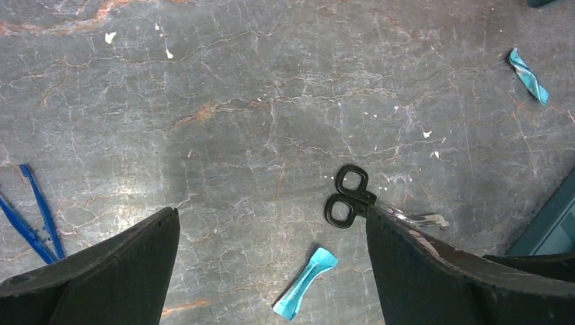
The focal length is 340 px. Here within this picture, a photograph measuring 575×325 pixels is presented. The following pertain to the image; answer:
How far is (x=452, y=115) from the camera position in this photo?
0.372 meters

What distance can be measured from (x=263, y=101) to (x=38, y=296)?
0.263m

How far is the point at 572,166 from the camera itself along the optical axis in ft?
1.401

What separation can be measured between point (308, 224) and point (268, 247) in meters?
0.044

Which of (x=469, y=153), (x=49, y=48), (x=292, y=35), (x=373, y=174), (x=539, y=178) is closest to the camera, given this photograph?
(x=49, y=48)

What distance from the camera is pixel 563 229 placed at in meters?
0.421

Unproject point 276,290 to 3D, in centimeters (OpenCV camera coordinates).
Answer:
(-1.1, 12.1, 31.3)

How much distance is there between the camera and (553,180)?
0.418m

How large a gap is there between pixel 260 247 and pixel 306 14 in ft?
0.732

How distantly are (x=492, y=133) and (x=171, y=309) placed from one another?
0.385 m

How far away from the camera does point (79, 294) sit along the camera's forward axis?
70 millimetres

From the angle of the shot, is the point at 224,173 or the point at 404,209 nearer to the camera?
the point at 224,173

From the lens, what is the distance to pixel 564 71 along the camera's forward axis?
16.60 inches

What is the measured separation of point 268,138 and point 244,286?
138mm

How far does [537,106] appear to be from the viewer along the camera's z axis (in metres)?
0.409

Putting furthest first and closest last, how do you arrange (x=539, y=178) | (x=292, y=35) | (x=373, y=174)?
1. (x=539, y=178)
2. (x=373, y=174)
3. (x=292, y=35)

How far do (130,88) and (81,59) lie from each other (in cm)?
4.2

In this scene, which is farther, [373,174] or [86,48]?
[373,174]

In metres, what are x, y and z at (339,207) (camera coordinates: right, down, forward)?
(0.051, 0.044, 0.332)

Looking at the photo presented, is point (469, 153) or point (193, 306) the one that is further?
point (469, 153)

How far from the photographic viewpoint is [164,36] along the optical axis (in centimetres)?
28.2

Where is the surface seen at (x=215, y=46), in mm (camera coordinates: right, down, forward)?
(-63, -102, 295)

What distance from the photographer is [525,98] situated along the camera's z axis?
15.87 inches
